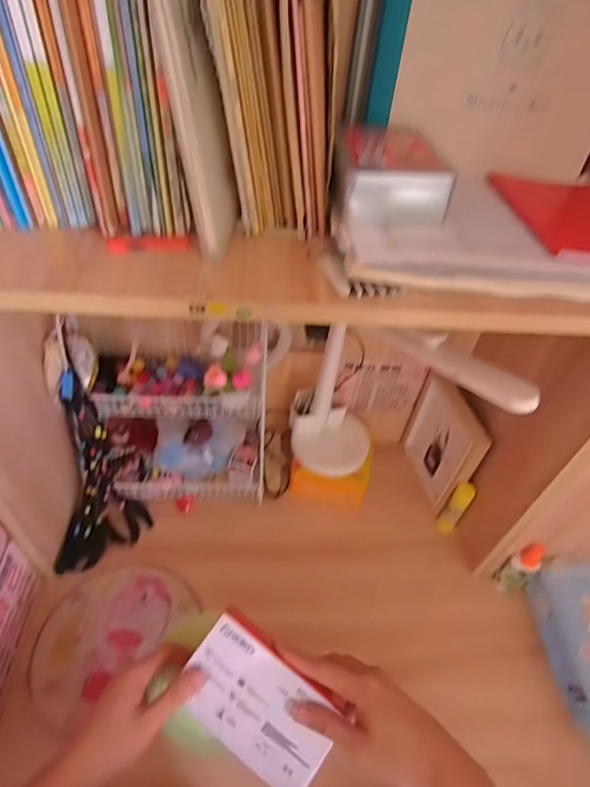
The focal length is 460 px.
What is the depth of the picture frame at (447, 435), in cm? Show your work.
Opposite edges: (429, 374), (437, 514)
True size ≈ 25.1 cm
Size in the image = √((437 - 429)² + (514 - 374)²) = 140 px
Distance from the camera = focal length · true size / size in the image = 460 · 25.1 / 140 = 82.5 cm
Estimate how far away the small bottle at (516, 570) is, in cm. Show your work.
Opposite edges: (540, 545), (501, 588)
True size ≈ 9.3 cm
Size in the image = √((540 - 501)² + (588 - 545)²) = 58 px
Distance from the camera = focal length · true size / size in the image = 460 · 9.3 / 58 = 73.8 cm
